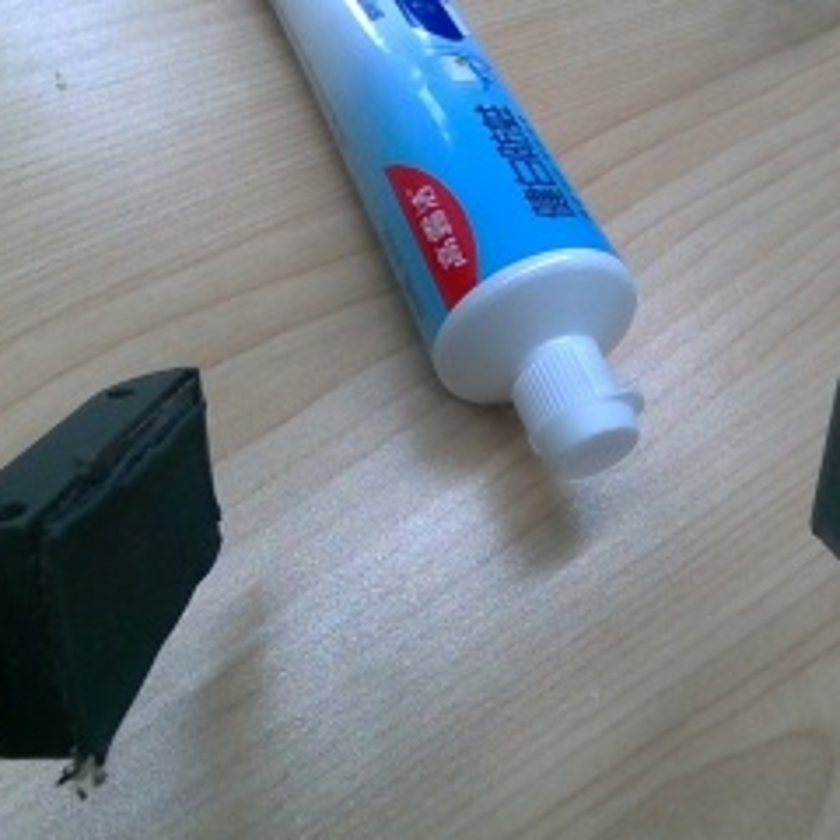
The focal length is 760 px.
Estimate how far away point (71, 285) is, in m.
0.15
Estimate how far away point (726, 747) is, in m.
0.12
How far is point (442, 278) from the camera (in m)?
0.13
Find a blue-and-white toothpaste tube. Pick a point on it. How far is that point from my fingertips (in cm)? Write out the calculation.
Where the fingertips would meet: pixel (536, 433), depth ≈ 11.2 cm
Blue-and-white toothpaste tube: pixel (512, 274), depth ≈ 12.1 cm
Ahead = object depth - fingertip depth = 12.1 - 11.2 = 0.9 cm
Right of the fingertips ≈ -0.3 cm
Down from the fingertips ≈ -2.5 cm
Distance = sqrt(ahead^2 + right^2 + down^2) = sqrt(0.9^2 + (-0.3)^2 + (-2.5)^2) = 2.7 cm
